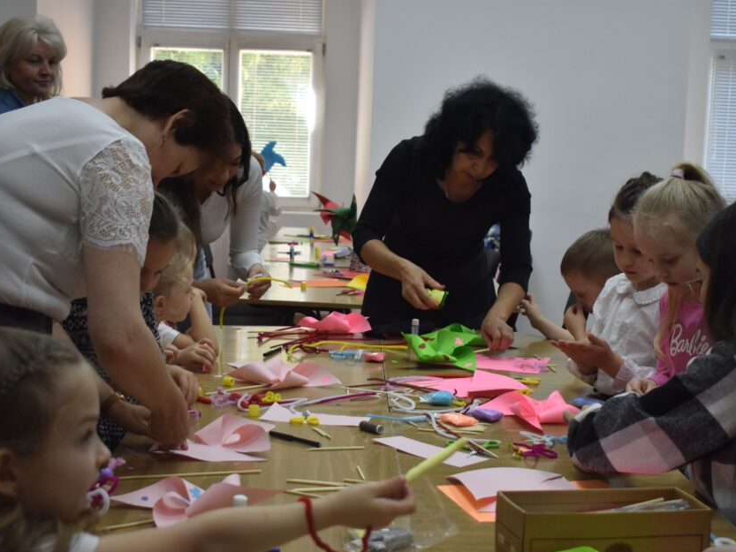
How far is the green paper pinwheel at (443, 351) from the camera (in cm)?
274.4
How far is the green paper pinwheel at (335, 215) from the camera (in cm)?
505.5
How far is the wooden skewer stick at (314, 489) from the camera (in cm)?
157.3
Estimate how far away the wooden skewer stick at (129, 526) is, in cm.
137.9
